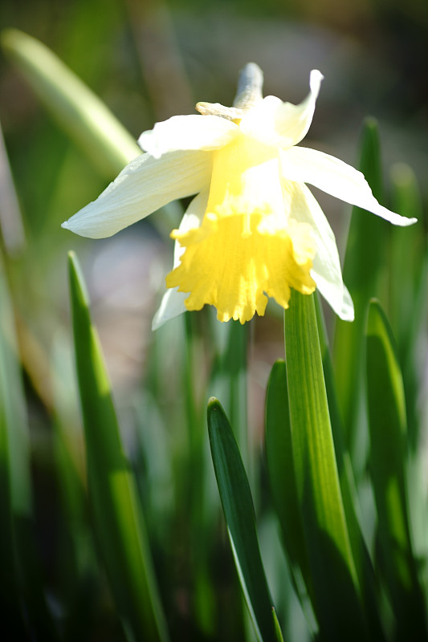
1. How wide is the yellow flower center from the gripper's point of view? Tell me briefly.
2.8 centimetres
2. Figure out the length of the white petal seen at x=143, y=192. Tell me briefly.
Estimated 3.2 centimetres.
3. Looking at this photo, is the yellow flower center or the narrow green leaf seen at x=360, y=292 farther from where the picture was taken? Tell me briefly.
I'd go with the narrow green leaf.
